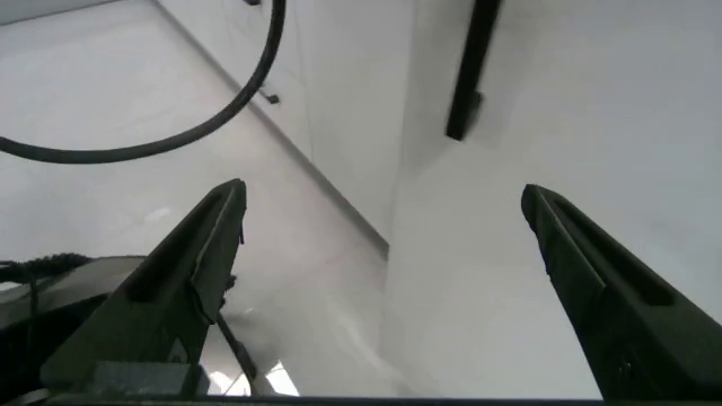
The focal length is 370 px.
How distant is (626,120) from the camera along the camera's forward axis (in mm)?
266

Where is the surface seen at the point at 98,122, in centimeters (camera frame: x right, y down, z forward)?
(-79.3, -24.0, 112.2)

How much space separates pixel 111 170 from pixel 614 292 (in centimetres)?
118.8

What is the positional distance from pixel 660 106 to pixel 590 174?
7.5 cm

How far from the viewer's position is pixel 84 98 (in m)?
1.201

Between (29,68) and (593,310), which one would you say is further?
(29,68)

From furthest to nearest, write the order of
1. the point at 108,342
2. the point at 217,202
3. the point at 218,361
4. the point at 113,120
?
the point at 113,120 → the point at 218,361 → the point at 217,202 → the point at 108,342

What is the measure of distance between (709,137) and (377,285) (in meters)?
0.615

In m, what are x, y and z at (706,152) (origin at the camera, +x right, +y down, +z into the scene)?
(0.226, -0.031, 0.236)

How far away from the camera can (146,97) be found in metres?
1.194

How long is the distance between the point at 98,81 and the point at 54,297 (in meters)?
1.037

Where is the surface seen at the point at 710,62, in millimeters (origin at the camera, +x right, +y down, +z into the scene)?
(208, -81, 215)

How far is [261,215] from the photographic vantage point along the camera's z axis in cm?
88.9

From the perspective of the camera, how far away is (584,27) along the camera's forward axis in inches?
10.26

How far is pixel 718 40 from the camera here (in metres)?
0.209

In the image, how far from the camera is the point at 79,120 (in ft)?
3.715

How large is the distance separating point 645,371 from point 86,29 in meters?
1.969

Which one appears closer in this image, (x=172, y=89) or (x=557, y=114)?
(x=557, y=114)

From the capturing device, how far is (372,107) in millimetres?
522

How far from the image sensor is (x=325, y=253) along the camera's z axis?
2.702 feet

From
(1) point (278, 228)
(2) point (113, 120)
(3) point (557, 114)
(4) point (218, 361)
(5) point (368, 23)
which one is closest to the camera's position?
(3) point (557, 114)

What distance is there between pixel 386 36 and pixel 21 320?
1.982ft
